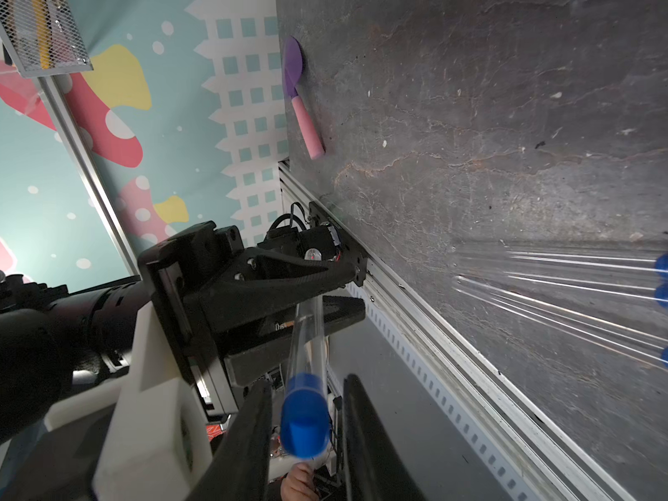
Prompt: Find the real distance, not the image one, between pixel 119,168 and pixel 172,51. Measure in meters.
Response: 0.252

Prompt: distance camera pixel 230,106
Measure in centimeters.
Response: 61.0

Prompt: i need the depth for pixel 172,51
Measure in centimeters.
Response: 51.0

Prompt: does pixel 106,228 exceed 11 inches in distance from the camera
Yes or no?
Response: Yes

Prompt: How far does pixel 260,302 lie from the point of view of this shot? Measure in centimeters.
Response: 14.4

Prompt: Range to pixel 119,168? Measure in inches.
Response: 21.9

